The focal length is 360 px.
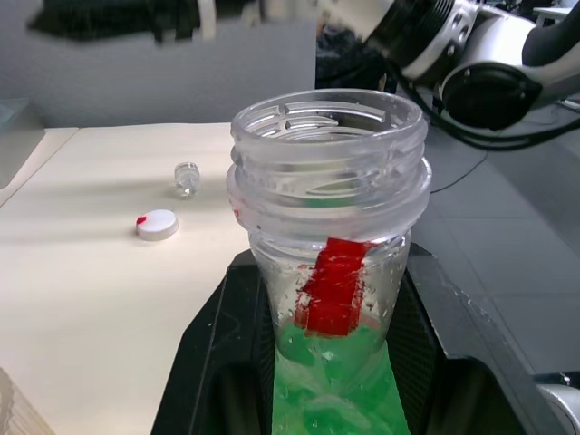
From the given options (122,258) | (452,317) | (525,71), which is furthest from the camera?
(122,258)

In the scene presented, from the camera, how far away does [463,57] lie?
0.808ft

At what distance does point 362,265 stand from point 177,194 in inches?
14.44

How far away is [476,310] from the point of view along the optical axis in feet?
0.198

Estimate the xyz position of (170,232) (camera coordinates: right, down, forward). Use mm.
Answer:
(-111, 13, 340)

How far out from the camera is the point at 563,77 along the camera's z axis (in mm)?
224

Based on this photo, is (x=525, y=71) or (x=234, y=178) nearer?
(x=234, y=178)

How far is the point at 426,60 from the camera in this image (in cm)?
25.1

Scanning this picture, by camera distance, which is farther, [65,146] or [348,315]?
[65,146]

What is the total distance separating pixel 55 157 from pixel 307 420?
0.523 meters

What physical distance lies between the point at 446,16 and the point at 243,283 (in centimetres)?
24.7

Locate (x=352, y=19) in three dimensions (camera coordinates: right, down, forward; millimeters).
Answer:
(44, -137, 245)

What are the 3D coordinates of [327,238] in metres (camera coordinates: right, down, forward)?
(0.006, 0.003, 0.059)

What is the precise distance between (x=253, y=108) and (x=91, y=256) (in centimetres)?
30.1

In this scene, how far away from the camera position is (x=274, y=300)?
0.070 meters

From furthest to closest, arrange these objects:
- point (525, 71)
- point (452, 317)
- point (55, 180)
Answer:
point (55, 180)
point (525, 71)
point (452, 317)

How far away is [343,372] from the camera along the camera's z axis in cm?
7.5

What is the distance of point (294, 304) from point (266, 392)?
16 mm

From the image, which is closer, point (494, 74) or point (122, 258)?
point (494, 74)

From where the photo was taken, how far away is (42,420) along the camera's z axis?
0.148m

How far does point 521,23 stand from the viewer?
24.0 centimetres

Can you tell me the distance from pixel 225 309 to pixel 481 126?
0.269 m

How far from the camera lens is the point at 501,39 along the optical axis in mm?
236
